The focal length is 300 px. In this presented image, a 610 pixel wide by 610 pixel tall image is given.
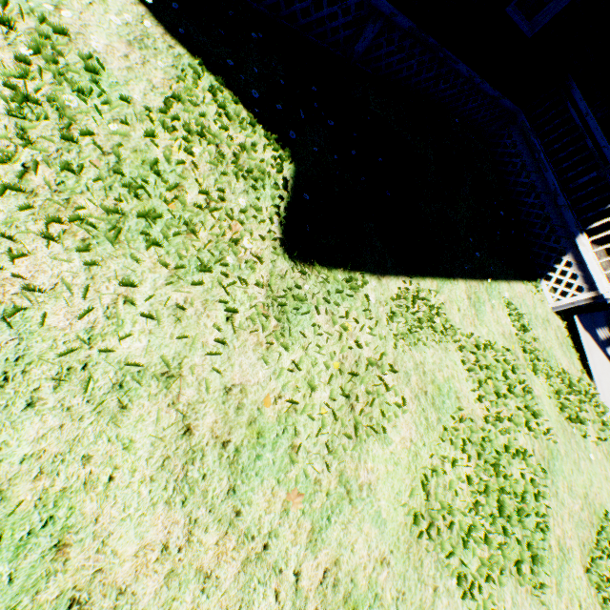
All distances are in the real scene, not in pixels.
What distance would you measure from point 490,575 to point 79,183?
5.14 meters

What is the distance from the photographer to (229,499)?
2127 mm

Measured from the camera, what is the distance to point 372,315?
12.3 ft

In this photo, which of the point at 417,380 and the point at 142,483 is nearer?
the point at 142,483

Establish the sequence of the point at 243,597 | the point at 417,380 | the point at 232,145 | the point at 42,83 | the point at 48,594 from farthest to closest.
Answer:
the point at 417,380 > the point at 232,145 > the point at 42,83 > the point at 243,597 > the point at 48,594

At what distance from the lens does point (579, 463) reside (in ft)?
16.3

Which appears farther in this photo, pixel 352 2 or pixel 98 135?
pixel 352 2

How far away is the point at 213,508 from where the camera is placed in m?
2.06

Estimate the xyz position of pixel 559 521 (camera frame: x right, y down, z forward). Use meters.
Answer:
(3.49, 2.97, 4.17)

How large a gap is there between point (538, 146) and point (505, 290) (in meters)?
4.06

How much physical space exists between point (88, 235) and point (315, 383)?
2140 millimetres

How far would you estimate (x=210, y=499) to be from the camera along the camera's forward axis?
2.07m

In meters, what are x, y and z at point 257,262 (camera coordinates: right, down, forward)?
(-0.44, -0.40, 2.86)

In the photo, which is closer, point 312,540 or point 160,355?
point 160,355

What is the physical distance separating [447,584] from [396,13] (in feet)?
24.9

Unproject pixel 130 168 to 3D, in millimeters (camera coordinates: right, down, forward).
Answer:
(-1430, -1118, 2494)

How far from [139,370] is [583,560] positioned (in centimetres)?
620

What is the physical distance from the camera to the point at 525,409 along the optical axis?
14.6 feet

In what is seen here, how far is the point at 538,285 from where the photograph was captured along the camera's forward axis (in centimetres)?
733

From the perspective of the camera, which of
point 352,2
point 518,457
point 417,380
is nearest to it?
point 417,380

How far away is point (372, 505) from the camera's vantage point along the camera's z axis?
106 inches

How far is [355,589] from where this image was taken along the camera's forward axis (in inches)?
94.2

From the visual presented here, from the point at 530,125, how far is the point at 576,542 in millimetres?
8584
